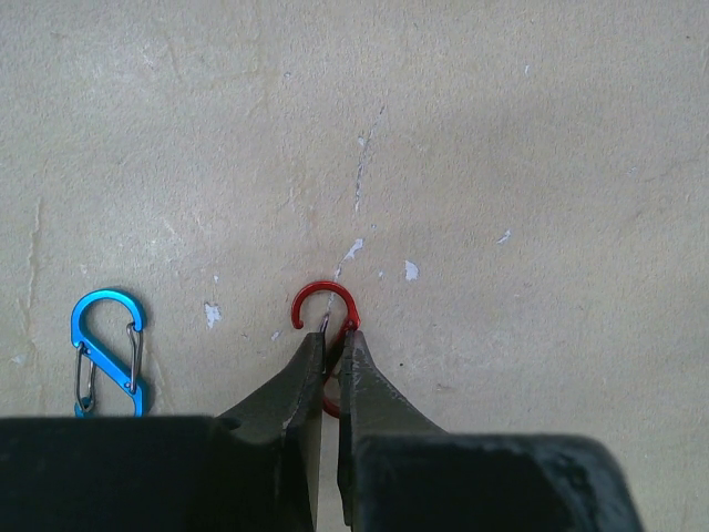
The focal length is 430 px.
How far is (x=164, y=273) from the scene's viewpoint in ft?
0.474

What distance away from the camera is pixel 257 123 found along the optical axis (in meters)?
0.142

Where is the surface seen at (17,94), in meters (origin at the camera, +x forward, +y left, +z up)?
(0.132, 0.106, 0.054)

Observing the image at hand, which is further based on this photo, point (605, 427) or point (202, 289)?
point (605, 427)

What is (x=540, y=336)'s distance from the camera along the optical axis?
16.5 centimetres

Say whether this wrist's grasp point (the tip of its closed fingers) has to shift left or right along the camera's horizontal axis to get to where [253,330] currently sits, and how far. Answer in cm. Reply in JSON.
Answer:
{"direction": "left", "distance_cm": 2.9}

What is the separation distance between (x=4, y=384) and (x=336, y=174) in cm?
13.2

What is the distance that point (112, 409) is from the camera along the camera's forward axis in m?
0.147

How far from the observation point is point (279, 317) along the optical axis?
0.151 meters

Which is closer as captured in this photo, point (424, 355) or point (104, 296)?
point (104, 296)

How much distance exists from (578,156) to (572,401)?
0.313 ft

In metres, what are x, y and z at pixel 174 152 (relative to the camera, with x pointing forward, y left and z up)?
(0.140, 0.060, 0.038)

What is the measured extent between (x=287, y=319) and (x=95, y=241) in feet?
0.223

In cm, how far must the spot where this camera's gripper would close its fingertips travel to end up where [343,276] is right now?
2.3

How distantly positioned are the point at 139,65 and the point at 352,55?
6.8 cm

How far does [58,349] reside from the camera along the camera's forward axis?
5.64 inches

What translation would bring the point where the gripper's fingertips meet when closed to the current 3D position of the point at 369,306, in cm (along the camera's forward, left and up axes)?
(0.7, -1.1, 1.2)

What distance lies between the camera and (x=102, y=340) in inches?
5.67

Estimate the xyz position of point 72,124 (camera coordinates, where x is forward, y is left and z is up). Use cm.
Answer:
(13.5, 9.1, 4.6)

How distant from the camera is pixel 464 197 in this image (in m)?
0.154

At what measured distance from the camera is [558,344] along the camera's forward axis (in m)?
0.167

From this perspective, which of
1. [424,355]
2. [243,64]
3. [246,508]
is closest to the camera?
[246,508]

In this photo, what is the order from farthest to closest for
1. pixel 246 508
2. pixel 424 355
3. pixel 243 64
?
pixel 424 355 > pixel 243 64 > pixel 246 508

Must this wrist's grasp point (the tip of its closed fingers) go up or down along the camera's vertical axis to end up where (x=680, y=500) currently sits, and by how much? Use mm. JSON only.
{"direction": "down", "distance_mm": 75}

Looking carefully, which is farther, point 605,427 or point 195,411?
point 605,427

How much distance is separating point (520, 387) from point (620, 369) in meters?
0.043

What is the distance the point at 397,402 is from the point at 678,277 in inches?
5.80
